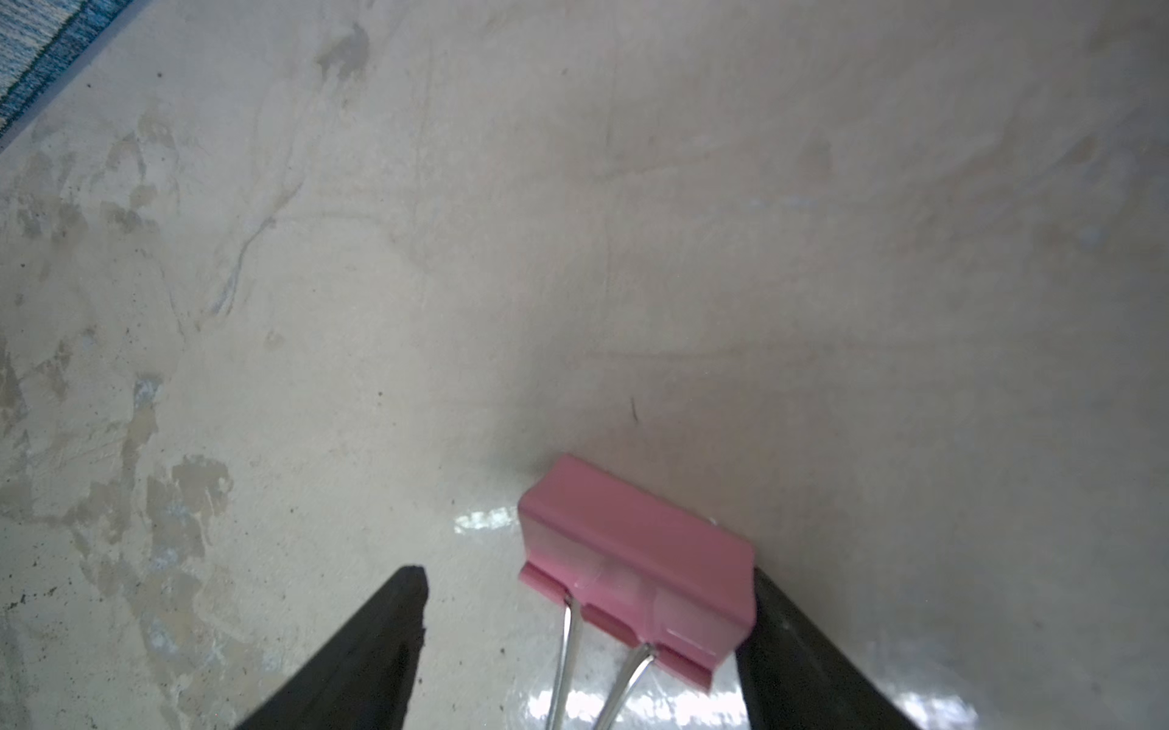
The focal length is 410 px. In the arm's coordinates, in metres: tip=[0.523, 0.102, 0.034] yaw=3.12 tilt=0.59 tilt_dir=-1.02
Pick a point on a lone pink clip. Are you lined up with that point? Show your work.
Lone pink clip: pixel (638, 556)
Going straight down, the gripper lands at: (587, 586)
Offset right in the image ~ 0.014 m
Offset up in the image ~ 0.011 m
Image right, in the arm's axes = (cos(yaw), sin(yaw)) = (cos(3.12), sin(3.12)) = (-1.000, 0.022)
Image up, in the arm's axes = (-sin(yaw), cos(yaw)) = (-0.022, -1.000)
Move = offset right * image right + offset up * image up = 0.014 * (-1.000, 0.022) + 0.011 * (-0.022, -1.000) = (-0.014, -0.011) m
Target = tip + move = (0.523, 0.102) + (-0.014, -0.011) = (0.509, 0.091) m
Length of the move = sqrt((-0.014)**2 + (-0.011)**2) = 0.018 m
Lined up (within 0.02 m)? 0.018 < 0.02, so yes
